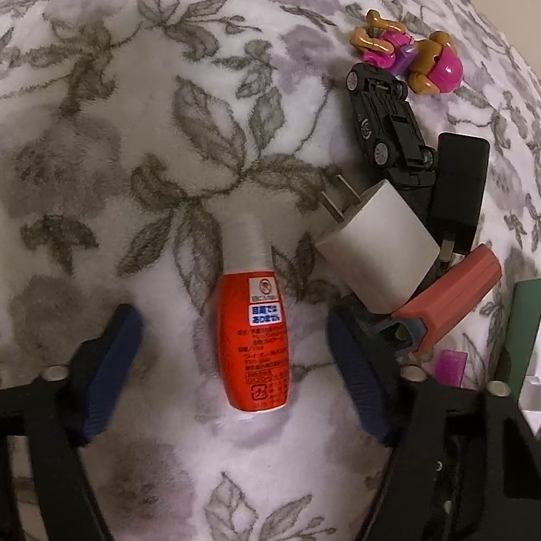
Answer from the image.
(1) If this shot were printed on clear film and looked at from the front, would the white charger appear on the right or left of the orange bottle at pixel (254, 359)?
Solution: right
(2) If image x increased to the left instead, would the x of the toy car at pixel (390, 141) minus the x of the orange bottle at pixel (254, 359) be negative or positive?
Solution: negative
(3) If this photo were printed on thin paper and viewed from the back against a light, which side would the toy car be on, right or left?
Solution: left
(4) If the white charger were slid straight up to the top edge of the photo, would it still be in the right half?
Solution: yes
